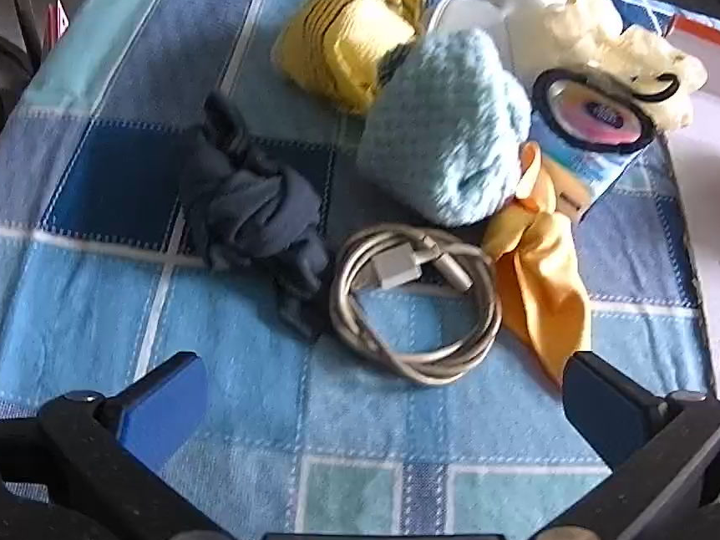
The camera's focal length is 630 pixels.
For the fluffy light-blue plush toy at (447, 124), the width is 0.059 m.
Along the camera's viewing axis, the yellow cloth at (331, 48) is 0.265 m out.
